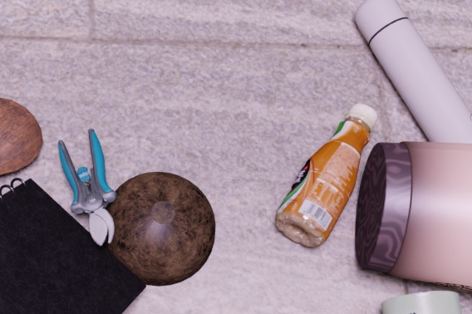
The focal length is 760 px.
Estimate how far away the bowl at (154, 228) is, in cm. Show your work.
Endpoints: (160, 171), (160, 285)
Actual span ≈ 11.6 cm
Span in pixels = 285 - 171 = 114 px
Depth = focal length * actual span / span in pixels = 760 * 11.6 / 114 = 77.3 cm
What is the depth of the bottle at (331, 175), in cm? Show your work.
Endpoints: (370, 106), (292, 241)
Actual span ≈ 16.5 cm
Span in pixels = sqrt((370 - 292)^2 + (241 - 106)^2) = 156 px
Depth = focal length * actual span / span in pixels = 760 * 16.5 / 156 = 80.4 cm
